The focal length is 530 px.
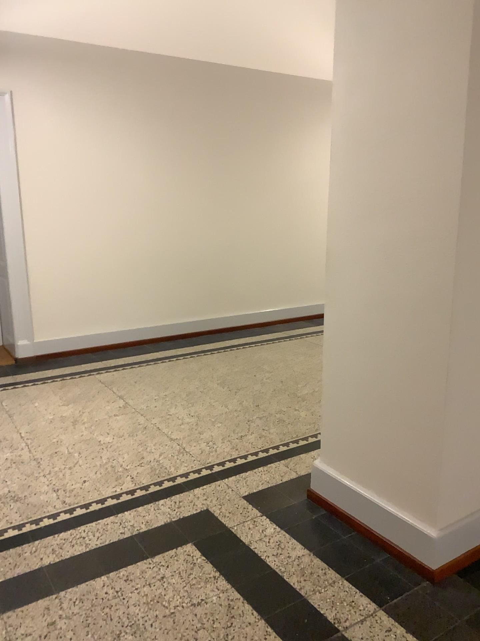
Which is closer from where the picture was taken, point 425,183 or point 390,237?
point 425,183

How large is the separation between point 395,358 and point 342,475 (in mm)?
717

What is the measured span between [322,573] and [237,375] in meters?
2.67

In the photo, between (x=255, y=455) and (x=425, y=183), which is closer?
(x=425, y=183)

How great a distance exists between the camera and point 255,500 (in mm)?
2746

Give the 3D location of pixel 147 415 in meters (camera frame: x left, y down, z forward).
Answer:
(0.66, 0.74, 3.87)

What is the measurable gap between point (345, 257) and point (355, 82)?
2.44 ft

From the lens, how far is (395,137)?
210cm

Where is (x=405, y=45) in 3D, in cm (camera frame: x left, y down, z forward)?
(-63, -101, 201)

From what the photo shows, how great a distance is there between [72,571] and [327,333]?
4.98 ft

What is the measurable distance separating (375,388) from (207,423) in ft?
5.49

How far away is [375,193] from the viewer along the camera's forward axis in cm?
223

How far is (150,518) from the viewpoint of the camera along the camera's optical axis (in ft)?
8.52

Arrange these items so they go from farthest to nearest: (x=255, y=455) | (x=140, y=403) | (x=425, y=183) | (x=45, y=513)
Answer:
(x=140, y=403), (x=255, y=455), (x=45, y=513), (x=425, y=183)

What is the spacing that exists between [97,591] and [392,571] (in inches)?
47.3

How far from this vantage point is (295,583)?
7.02ft

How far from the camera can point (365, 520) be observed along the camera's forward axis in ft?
8.02

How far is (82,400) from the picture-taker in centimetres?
415

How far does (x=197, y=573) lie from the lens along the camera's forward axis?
7.21 feet

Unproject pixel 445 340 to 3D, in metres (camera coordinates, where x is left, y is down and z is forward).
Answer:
(-0.77, 0.10, 2.00)

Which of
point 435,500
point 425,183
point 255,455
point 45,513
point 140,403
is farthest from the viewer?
point 140,403

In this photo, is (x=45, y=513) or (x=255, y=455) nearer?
(x=45, y=513)

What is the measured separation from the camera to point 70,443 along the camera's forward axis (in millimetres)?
3404
